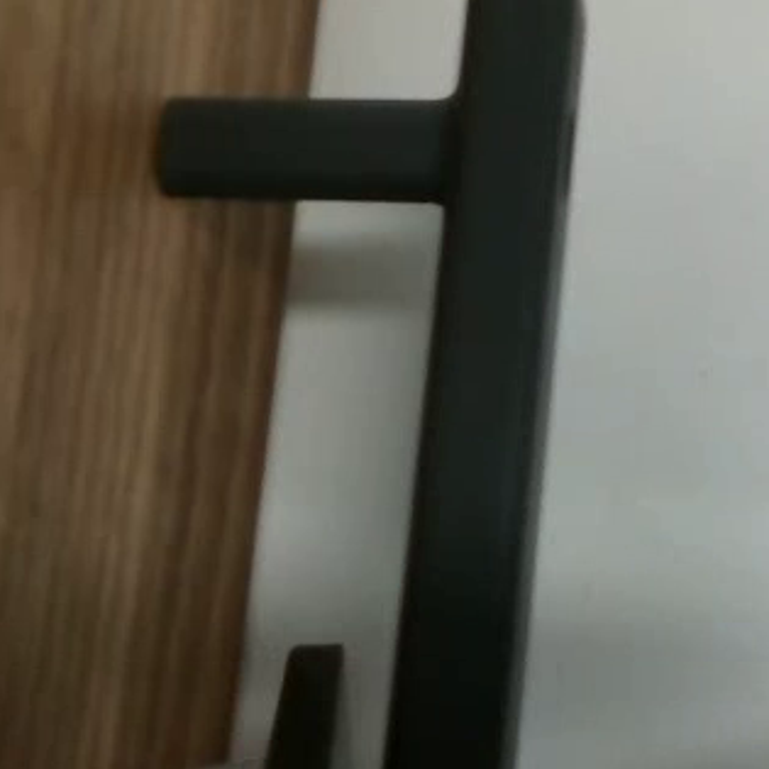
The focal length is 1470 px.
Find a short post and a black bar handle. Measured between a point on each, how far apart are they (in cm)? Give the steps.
Short post: pixel (299, 147), depth ~ 18.4 cm
Black bar handle: pixel (477, 408), depth ~ 17.3 cm
Difference in the image plane ~ 4.0 cm
Depth difference = 18.4 - 17.3 = 1.1 cm
Distance = sqrt(difference in the image plane**2 + depth difference**2) = sqrt(4.0**2 + 1.1**2) = 4.1 cm
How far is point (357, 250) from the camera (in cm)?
24.7
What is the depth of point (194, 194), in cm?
19.2
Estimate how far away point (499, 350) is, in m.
0.173
